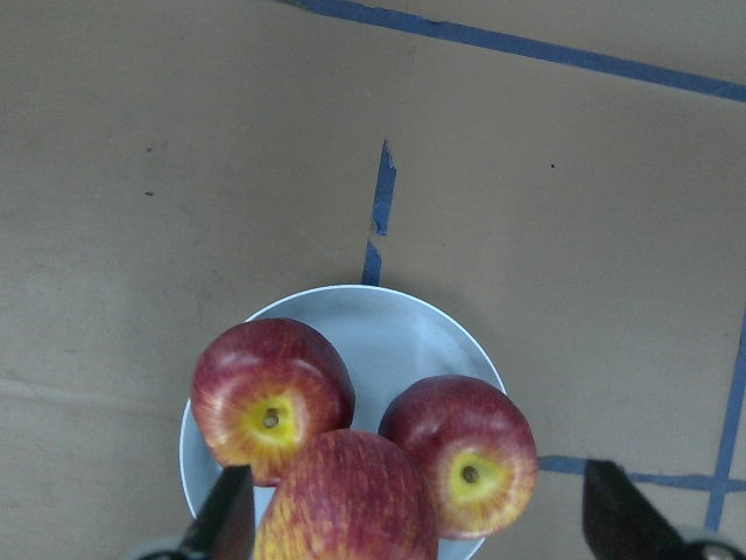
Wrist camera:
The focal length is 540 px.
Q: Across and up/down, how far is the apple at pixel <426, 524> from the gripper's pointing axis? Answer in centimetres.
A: 0.6 cm right, 3.5 cm down
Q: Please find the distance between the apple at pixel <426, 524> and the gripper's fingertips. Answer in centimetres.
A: 5.2 cm
